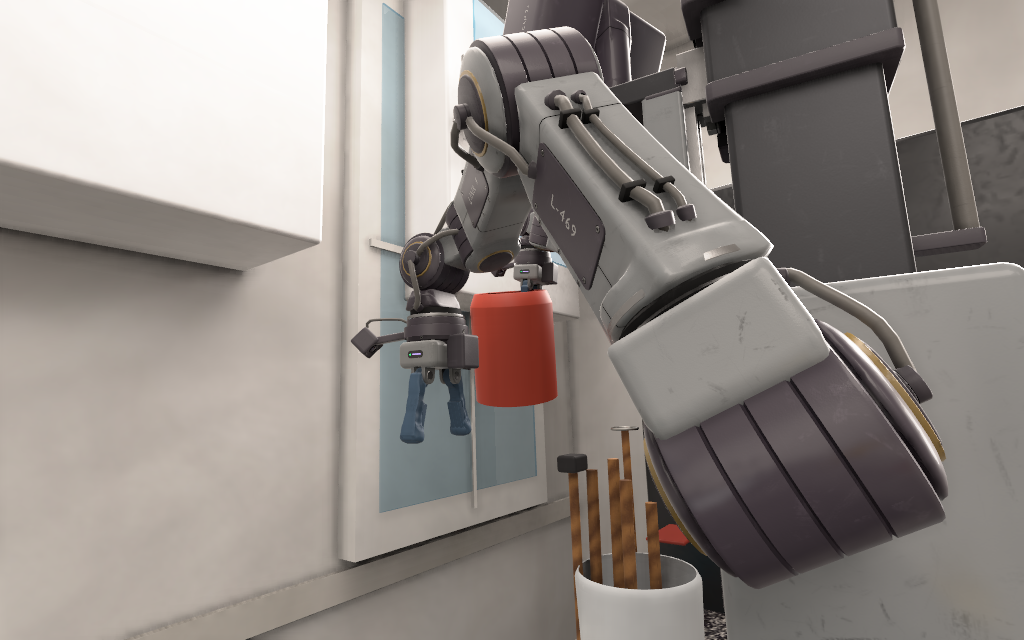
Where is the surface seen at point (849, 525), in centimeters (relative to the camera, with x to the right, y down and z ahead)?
(11.8, 7.2, 17.9)

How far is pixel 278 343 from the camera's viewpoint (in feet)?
3.940

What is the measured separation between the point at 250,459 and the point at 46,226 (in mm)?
568

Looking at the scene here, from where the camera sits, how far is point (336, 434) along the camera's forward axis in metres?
1.293

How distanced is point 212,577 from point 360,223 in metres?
0.857

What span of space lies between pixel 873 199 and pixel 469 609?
161.3 cm

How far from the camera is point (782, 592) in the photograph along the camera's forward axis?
10.95 inches

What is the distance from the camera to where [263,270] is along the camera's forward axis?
1194mm

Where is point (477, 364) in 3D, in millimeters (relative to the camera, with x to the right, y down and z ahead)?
(-37, 47, 547)

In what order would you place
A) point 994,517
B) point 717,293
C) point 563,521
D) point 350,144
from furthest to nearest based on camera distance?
point 563,521 → point 350,144 → point 994,517 → point 717,293

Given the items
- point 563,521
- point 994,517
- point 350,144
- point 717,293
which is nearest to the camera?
point 717,293

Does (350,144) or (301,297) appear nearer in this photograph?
(301,297)

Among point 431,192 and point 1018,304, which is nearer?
point 1018,304

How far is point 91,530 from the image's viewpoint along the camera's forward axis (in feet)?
2.918

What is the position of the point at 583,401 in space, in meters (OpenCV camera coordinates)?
(0.304, 0.346, 2.182)

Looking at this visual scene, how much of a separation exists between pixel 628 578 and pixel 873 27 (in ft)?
2.622

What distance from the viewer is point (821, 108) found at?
0.385m

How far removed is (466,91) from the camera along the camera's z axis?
33.0 centimetres

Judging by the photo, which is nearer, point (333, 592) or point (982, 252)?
point (982, 252)

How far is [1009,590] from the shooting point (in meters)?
0.237

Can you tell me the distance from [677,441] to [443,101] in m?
1.406

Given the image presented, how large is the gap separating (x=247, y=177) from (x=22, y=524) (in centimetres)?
66.2

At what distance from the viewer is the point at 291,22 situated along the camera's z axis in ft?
3.244
